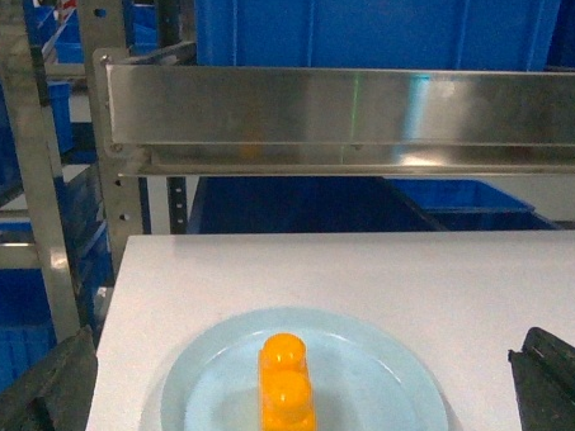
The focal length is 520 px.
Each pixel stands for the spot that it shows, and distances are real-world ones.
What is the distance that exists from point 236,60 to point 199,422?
0.992ft

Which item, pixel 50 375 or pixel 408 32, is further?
pixel 408 32

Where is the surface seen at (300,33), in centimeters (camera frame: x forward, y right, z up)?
(45.5, 1.0, 15.8)

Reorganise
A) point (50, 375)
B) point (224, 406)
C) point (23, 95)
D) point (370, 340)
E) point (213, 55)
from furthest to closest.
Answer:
point (23, 95) > point (213, 55) > point (370, 340) > point (224, 406) > point (50, 375)

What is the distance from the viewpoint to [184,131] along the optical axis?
46.1cm

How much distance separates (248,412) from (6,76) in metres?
0.443

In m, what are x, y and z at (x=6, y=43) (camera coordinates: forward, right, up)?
(0.524, -0.291, 0.179)

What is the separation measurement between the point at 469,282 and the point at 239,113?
0.871ft

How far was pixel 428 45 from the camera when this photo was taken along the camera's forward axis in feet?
1.555

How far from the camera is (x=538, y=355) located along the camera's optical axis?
9.6cm

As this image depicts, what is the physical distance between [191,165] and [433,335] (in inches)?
10.52

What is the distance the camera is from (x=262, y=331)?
398 mm

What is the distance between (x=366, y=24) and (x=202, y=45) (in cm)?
14.5

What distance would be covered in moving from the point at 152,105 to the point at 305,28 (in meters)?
0.148

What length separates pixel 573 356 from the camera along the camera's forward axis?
0.089m

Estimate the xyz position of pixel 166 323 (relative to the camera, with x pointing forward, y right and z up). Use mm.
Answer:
(411, -99, -89)

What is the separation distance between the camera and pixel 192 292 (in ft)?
1.479

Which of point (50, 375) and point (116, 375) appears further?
point (116, 375)

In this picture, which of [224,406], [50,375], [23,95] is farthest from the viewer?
[23,95]

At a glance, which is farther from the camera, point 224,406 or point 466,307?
point 466,307

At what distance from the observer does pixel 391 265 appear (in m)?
0.508

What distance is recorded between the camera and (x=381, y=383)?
14.29 inches

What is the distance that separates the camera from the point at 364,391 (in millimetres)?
356
